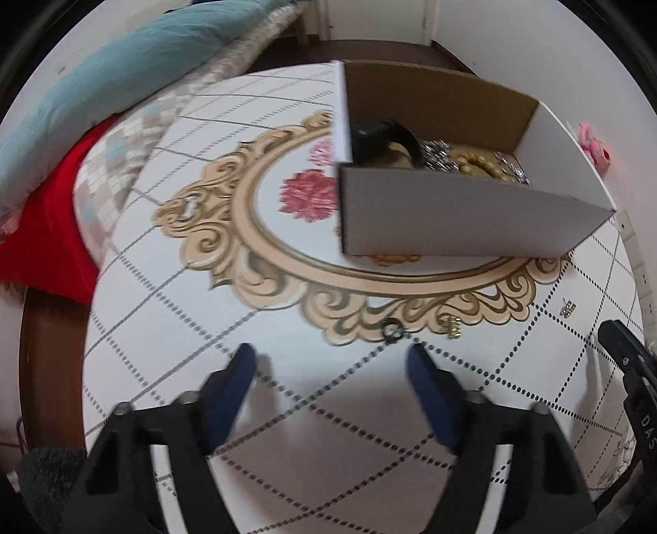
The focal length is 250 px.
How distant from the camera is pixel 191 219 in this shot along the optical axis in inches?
6.57

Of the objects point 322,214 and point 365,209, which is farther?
point 322,214

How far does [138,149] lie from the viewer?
221 mm

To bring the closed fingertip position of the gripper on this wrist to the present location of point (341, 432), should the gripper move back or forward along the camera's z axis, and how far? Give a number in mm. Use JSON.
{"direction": "back", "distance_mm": 18}

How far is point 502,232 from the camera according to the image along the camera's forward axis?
0.374 ft

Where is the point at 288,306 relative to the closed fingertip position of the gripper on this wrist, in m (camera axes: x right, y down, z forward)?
(-0.023, -0.019, 0.008)

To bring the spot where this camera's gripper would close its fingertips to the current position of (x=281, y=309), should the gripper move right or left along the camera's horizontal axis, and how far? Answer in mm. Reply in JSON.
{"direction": "left", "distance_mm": 27}

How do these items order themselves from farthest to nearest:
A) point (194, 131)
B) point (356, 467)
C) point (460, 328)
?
point (194, 131) > point (460, 328) > point (356, 467)

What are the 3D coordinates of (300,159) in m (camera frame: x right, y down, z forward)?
(-0.023, -0.094, 0.181)

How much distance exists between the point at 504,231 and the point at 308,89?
25.4cm

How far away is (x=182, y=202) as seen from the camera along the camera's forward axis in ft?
0.57

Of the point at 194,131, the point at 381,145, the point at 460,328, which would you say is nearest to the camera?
the point at 460,328

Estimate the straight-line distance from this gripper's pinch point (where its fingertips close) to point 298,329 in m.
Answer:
0.02

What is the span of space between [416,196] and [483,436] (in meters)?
0.09

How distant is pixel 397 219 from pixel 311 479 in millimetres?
140

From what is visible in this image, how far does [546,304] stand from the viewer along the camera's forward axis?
127mm

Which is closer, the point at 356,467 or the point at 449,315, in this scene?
the point at 356,467

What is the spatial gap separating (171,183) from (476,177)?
0.23 metres

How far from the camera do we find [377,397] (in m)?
0.12

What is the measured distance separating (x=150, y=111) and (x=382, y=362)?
41.7 centimetres

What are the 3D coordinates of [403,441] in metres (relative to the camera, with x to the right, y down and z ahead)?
(0.038, 0.085, 0.108)

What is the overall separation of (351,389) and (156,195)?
0.23m

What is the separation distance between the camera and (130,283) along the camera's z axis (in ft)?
0.49

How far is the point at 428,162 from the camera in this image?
0.548 ft

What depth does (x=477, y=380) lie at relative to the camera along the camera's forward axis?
116mm

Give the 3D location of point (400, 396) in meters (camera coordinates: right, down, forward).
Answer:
(0.036, 0.061, 0.117)

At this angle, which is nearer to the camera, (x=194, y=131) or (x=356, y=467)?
(x=356, y=467)
